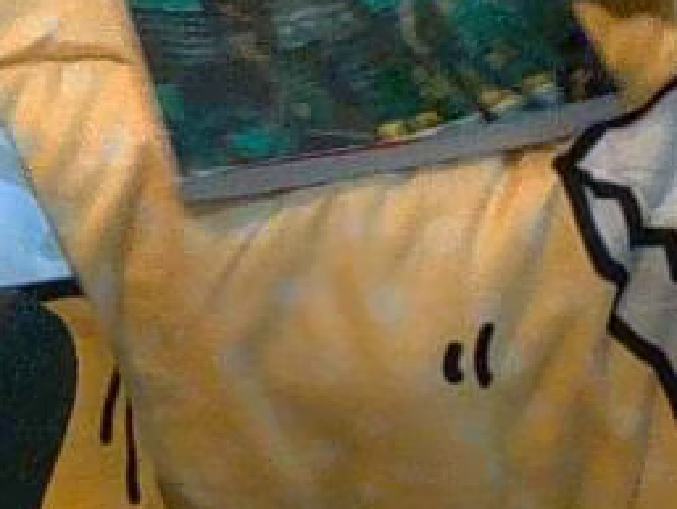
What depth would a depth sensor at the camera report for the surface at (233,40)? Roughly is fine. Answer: 33 centimeters
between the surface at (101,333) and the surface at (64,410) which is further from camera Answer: the surface at (101,333)
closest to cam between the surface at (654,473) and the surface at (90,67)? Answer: the surface at (90,67)
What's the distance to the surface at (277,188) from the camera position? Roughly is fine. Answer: 33 centimeters
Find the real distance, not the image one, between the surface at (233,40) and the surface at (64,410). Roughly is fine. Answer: 25 centimeters
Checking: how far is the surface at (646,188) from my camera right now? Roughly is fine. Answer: 35 centimeters
